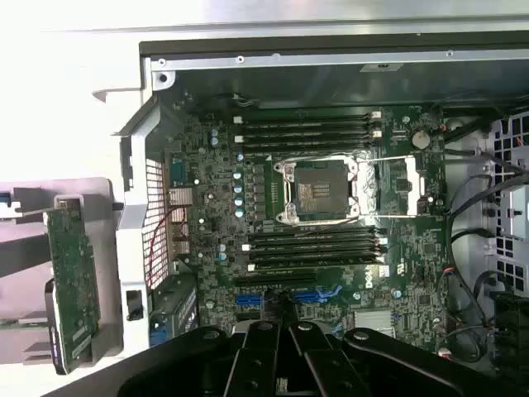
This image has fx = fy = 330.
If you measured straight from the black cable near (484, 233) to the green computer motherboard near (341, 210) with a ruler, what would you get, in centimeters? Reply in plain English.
I get 17.9 cm.
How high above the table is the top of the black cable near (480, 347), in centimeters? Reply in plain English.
It reaches 3.2 cm.
